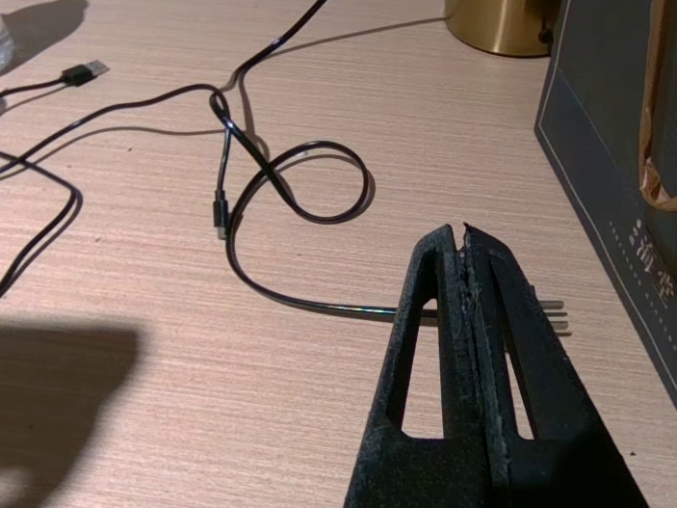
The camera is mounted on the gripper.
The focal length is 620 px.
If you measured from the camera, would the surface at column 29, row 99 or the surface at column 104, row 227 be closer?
the surface at column 104, row 227
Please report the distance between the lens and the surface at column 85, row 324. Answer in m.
0.337 metres
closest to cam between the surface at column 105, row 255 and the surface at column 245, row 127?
the surface at column 105, row 255
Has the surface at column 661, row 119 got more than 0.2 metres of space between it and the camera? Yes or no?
yes
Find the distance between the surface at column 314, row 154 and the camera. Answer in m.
0.416 metres
